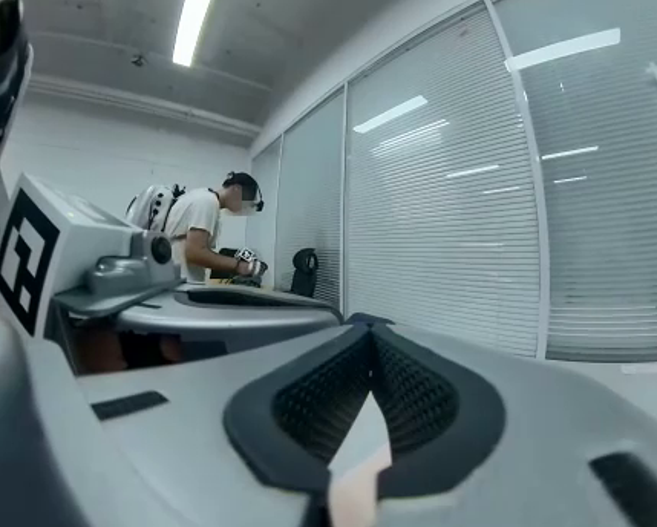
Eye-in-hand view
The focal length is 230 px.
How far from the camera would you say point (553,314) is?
About 559 millimeters
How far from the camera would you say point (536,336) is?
About 605 millimeters
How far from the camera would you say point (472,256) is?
About 791 millimeters
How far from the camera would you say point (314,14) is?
About 1651 millimeters
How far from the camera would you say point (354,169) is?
About 1326 millimeters
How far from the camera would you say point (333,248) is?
About 1525 millimeters
